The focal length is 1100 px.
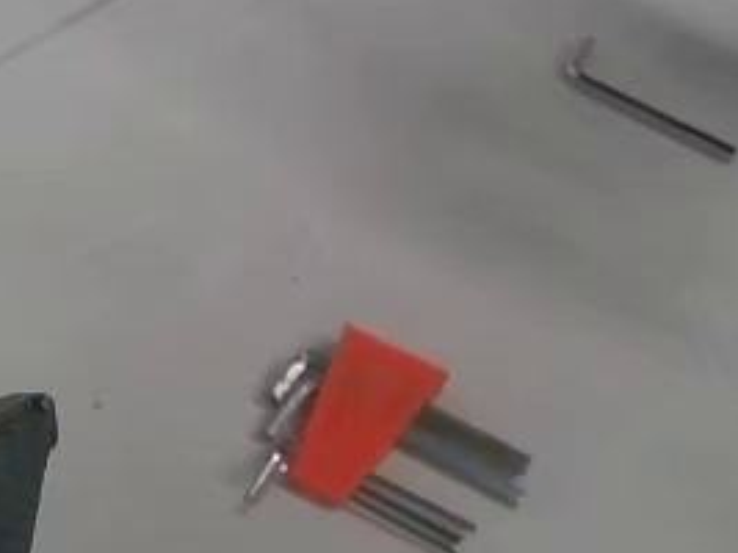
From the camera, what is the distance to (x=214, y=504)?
9.21 inches

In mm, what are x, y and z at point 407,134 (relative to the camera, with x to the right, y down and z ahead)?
(11, -42, 334)

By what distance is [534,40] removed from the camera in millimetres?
383

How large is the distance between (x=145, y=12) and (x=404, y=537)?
194 millimetres

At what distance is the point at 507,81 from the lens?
1.190 feet

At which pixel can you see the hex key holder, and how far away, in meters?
(366, 416), 0.253 meters

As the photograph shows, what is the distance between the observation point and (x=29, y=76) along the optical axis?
12.41 inches

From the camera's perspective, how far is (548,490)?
25.4cm

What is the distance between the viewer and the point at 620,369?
0.936 ft

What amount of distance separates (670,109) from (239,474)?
21.0 centimetres

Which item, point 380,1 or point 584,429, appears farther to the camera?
point 380,1

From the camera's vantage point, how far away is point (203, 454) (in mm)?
241

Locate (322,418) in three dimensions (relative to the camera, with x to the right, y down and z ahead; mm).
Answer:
(-11, 33, 250)

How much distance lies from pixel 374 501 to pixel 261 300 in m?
0.06

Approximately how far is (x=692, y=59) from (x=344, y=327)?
0.636 feet

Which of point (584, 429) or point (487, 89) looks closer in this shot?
point (584, 429)

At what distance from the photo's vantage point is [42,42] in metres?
0.33
